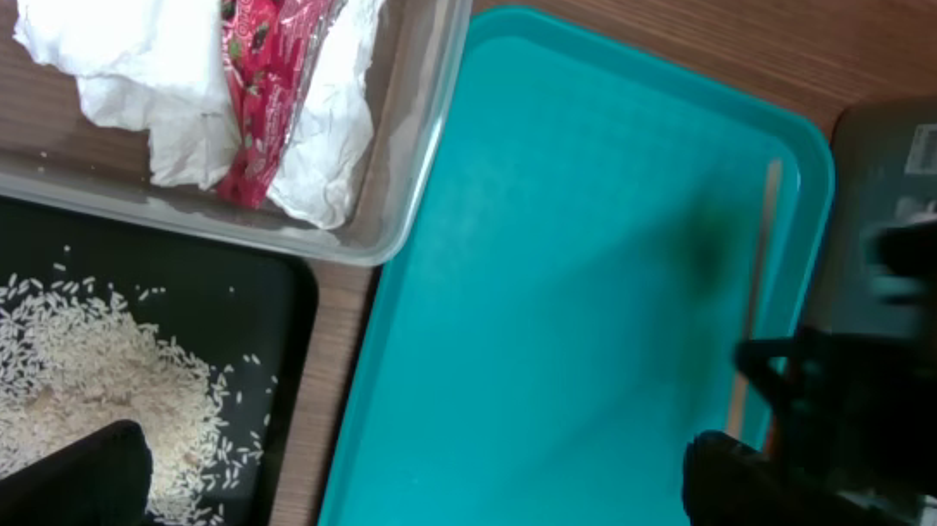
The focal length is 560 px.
the rice grains located at (x=57, y=409) lateral side relative to the gripper ... Left
range to the white napkin located at (x=126, y=30) from gripper tips ... 0.286 m
jaw tips to the rice grains located at (x=57, y=409) forward along the gripper's axis ... 0.164 m
fingertip approach distance the black tray located at (x=271, y=313) ... 0.211 m
